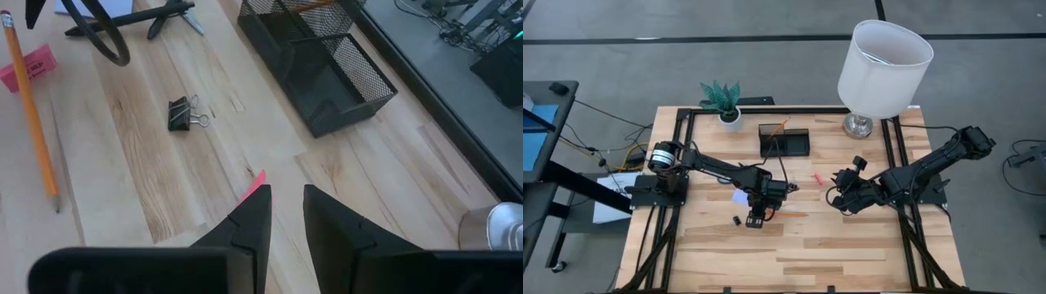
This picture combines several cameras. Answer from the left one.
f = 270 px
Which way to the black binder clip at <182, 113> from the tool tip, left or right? Left
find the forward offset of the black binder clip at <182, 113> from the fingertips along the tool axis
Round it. 16 cm
